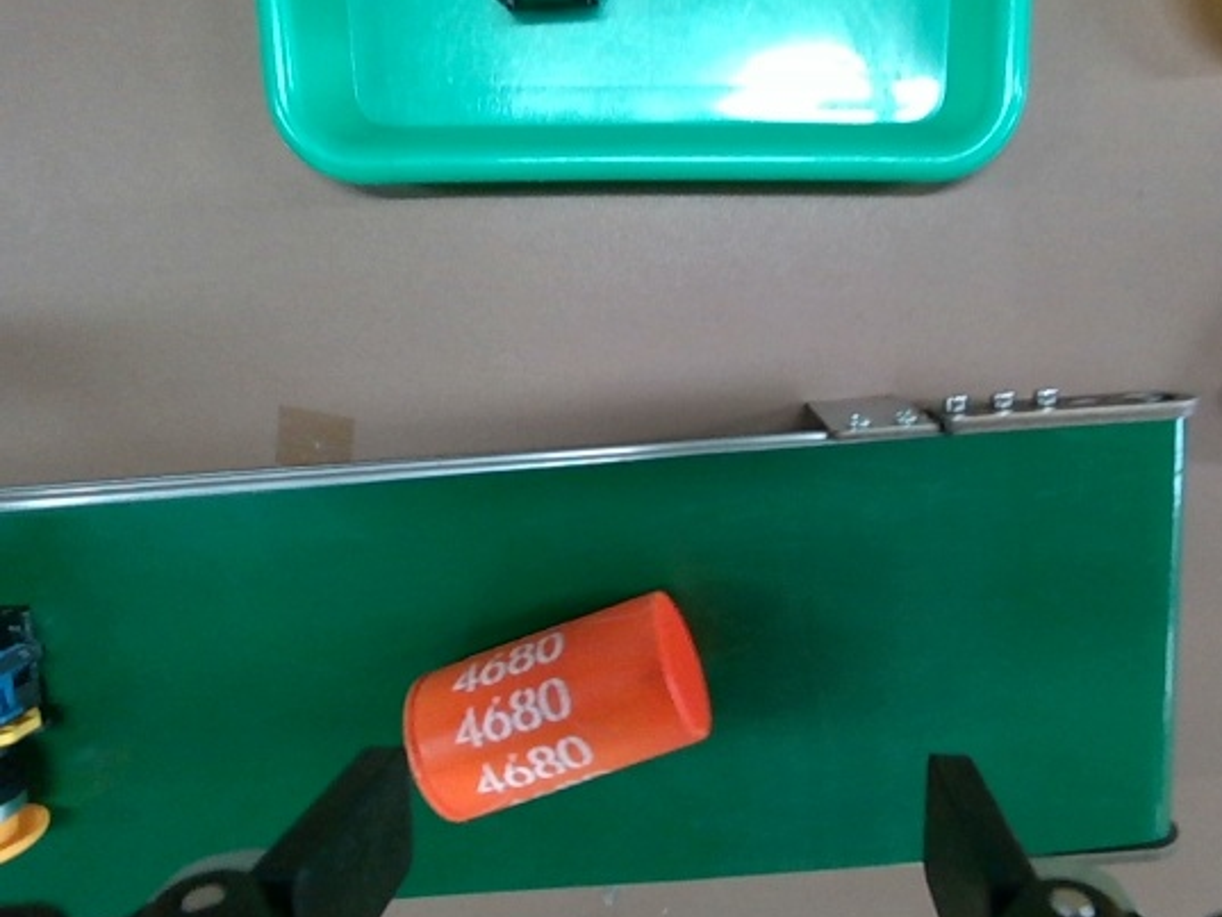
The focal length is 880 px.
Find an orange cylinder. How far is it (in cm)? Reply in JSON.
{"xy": [558, 706], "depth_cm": 24.0}
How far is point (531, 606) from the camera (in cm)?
27.8
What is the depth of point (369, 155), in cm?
29.3
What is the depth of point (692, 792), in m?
0.29
